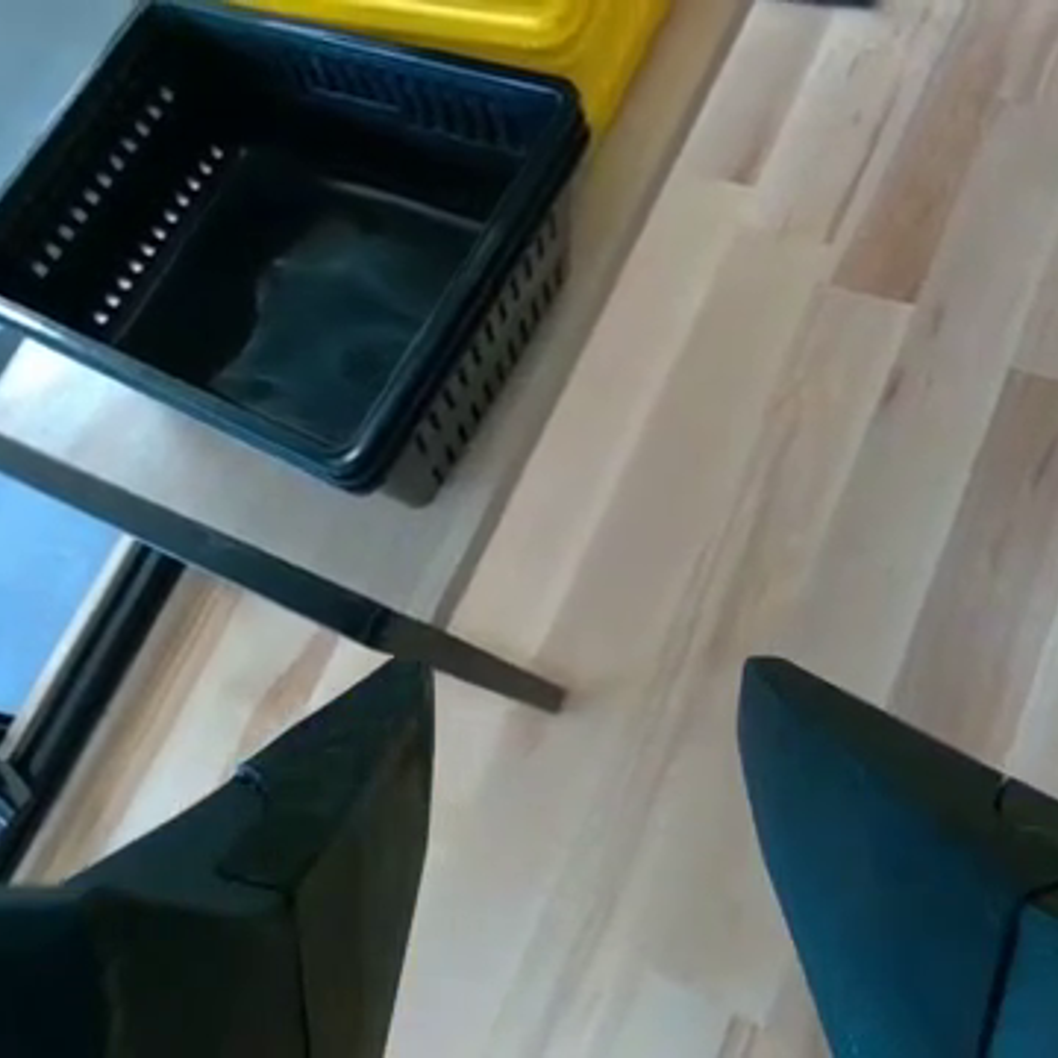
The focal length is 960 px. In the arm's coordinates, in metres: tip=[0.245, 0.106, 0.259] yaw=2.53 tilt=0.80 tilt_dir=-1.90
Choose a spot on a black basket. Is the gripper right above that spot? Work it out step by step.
Black basket: pixel (277, 251)
Going straight down, the gripper lands at: (750, 876)
Gap right in the picture ≈ -0.120 m
Gap up in the picture ≈ 0.178 m
Picture right, in the arm's axes = (cos(yaw), sin(yaw)) = (cos(2.53), sin(2.53)) = (-0.819, 0.574)
Picture up, in the arm's axes = (-sin(yaw), cos(yaw)) = (-0.574, -0.819)
Move = gap right × picture right + gap up × picture up = -0.120 × (-0.819, 0.574) + 0.178 × (-0.574, -0.819) = (-0.004, -0.215) m
Target = tip + move = (0.245, 0.106) + (-0.004, -0.215) = (0.241, -0.109) m
Length of the move = √((-0.004)² + (-0.215)²) = 0.215 m
Lined up (within 0.02 m)? 0.215 ≥ 0.02, so no
